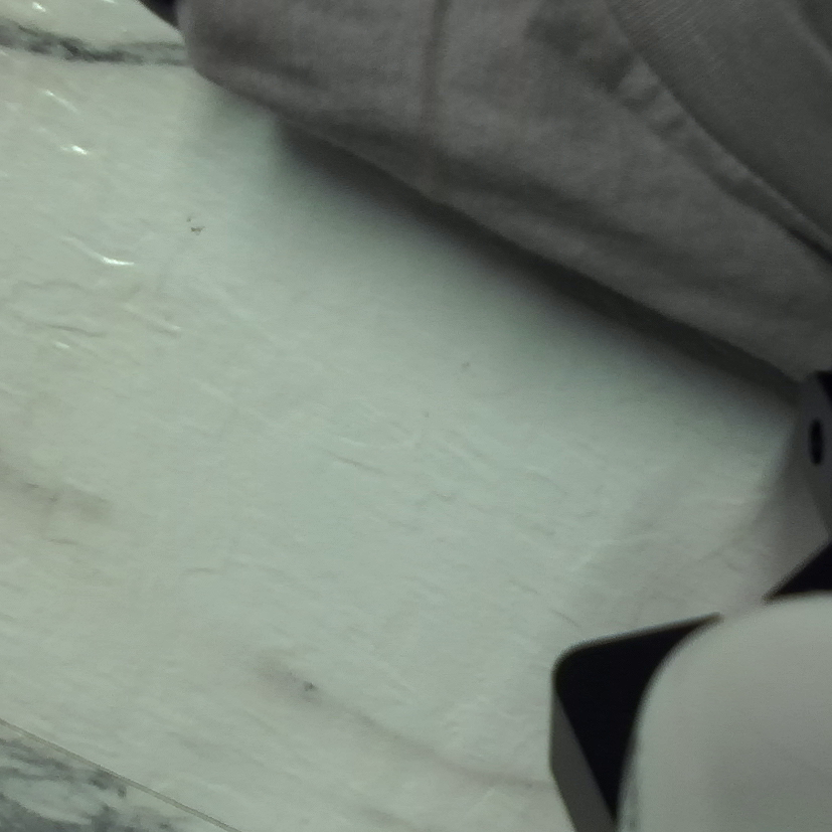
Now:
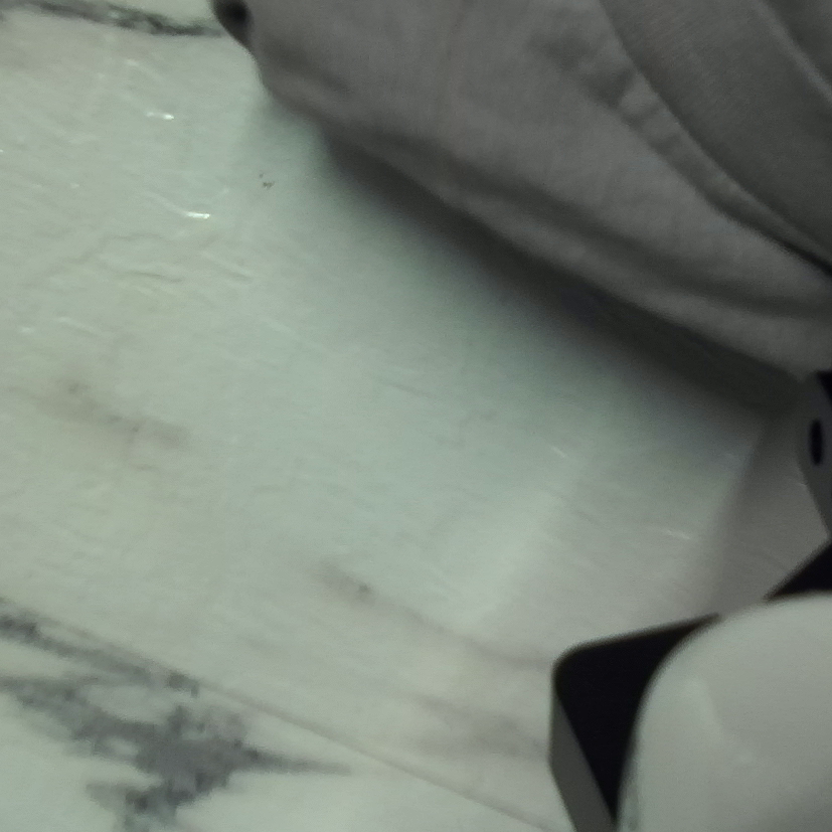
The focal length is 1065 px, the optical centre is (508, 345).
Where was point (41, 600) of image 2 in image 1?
out of view
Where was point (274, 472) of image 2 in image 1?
[207, 552]
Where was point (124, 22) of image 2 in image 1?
[36, 47]
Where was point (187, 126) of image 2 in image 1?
[107, 163]
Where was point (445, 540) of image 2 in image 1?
[400, 636]
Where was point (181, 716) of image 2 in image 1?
[108, 818]
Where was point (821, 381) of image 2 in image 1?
on the gripper
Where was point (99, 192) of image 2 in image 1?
[11, 235]
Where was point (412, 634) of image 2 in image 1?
[364, 740]
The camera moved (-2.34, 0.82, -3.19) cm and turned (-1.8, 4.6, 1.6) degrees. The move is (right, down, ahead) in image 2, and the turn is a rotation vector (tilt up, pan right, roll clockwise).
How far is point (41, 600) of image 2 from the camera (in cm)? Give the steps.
Match in image 1: out of view, so can't triangulate
Depth by eye ~ 24.6 cm
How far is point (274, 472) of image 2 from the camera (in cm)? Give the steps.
Match in image 1: (207, 552)
Lens distortion: small
Without the rotation = (207, 552) rotated by (1.8, -4.6, -1.6) degrees = (120, 532)
Disparity in x = 120 - 274 = -154 px
Pixels from centre = 120 - 508 = -388 px
Depth = (focal length * move right - pixels from centre * move ahead) / disparity = (1065 * (-2.34) - (-388) * (-3.19)) / (-154) = (-2492.1 - 1237.72) / (-154) = -3729.82 / (-154) = 24.2 cm
